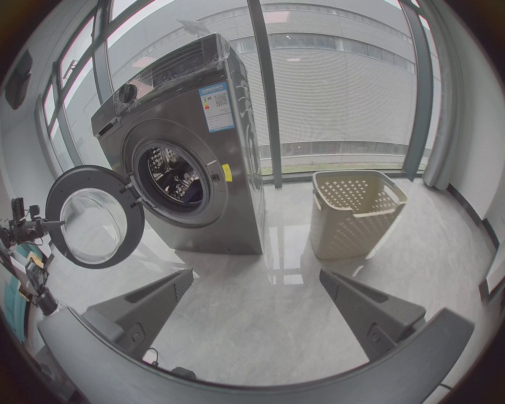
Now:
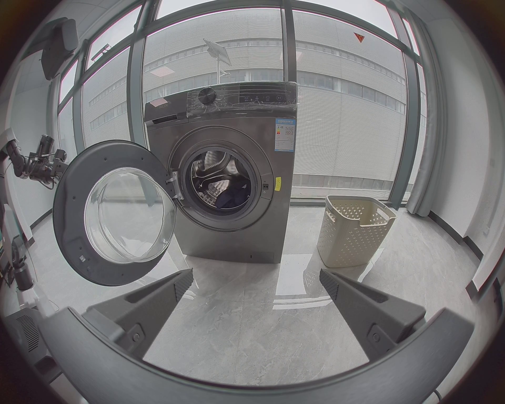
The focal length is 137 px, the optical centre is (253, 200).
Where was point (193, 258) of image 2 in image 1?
[180, 252]
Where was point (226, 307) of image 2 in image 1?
[204, 301]
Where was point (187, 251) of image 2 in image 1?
[173, 246]
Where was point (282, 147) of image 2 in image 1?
[218, 124]
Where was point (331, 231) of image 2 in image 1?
[318, 219]
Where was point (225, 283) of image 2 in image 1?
[206, 276]
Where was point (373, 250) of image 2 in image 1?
[376, 240]
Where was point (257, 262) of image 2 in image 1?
[238, 254]
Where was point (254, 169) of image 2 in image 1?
[196, 160]
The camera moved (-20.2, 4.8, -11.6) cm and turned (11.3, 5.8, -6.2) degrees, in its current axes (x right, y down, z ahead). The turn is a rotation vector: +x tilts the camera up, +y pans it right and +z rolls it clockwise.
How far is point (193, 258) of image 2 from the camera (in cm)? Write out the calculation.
Match in image 1: (180, 252)
Lens distortion: too large to triangulate
Depth by eye: about 75.7 cm
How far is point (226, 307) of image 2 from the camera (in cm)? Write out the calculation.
Match in image 1: (204, 301)
Lens distortion: too large to triangulate
Depth by eye: about 50.9 cm
